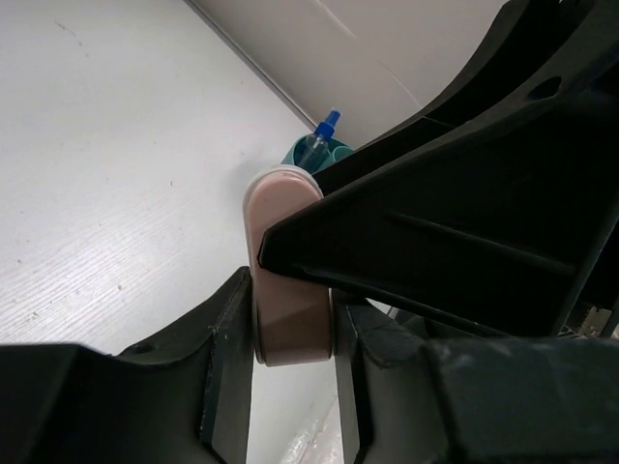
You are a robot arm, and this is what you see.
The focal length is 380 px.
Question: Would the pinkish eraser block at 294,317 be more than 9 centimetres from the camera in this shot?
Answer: Yes.

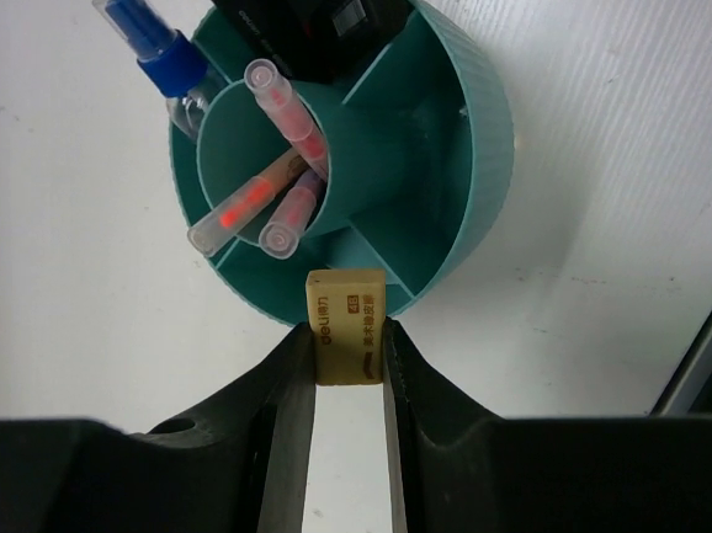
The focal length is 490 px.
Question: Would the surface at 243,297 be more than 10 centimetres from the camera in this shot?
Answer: Yes.

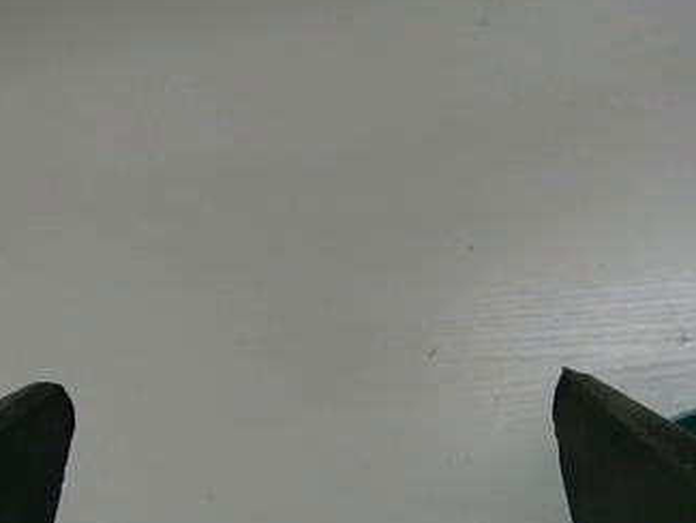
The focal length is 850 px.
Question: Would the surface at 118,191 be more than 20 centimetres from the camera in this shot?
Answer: Yes.

